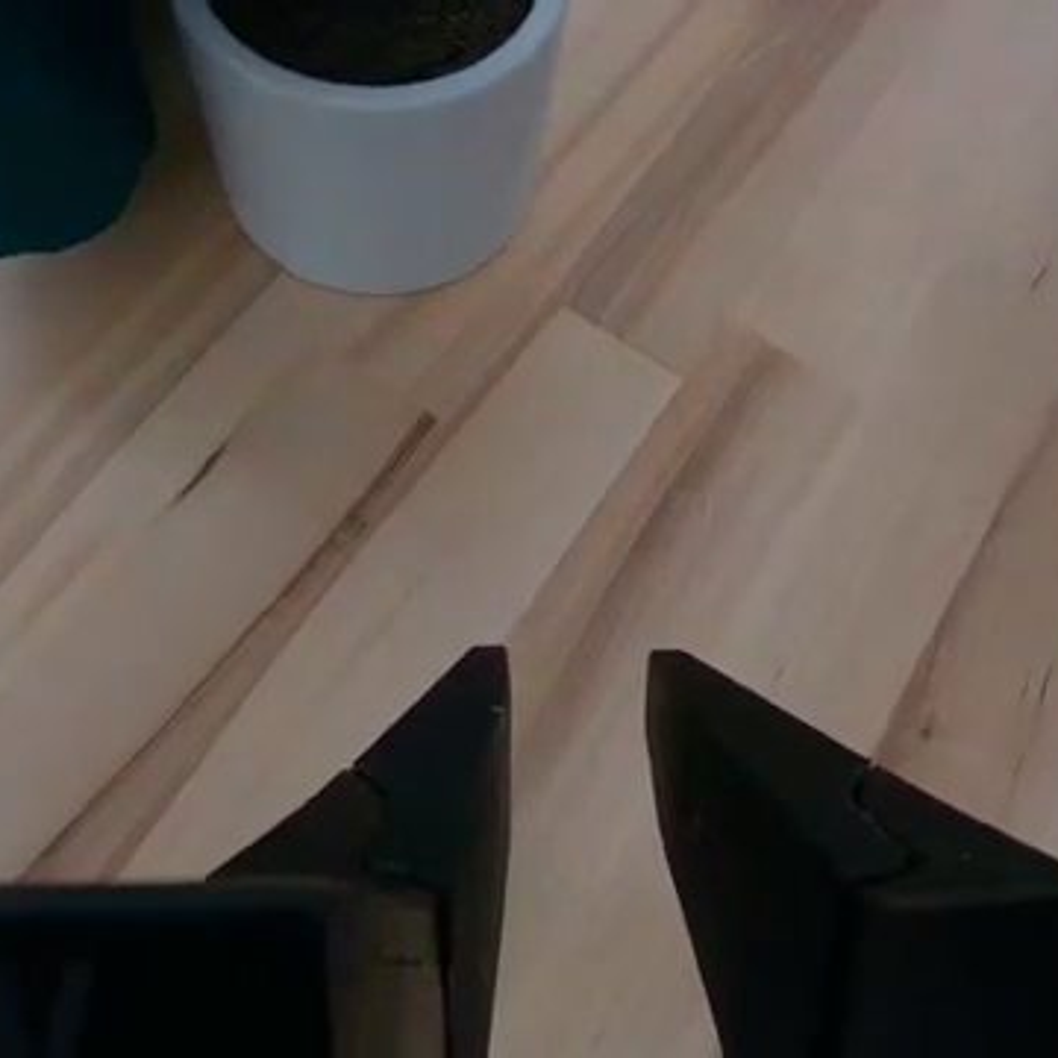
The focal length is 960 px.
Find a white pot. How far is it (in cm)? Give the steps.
Location: (380, 177)
Edge pixels: (216, 146), (539, 146)
Apparent size = 539 - 216 = 323 px
Physical size ≈ 8.3 cm
Depth = focal length · physical size / apparent size = 960 · 8.3 / 323 = 24.7 cm
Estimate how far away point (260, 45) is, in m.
0.21
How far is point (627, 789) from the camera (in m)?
0.23
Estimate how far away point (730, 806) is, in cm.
7.8
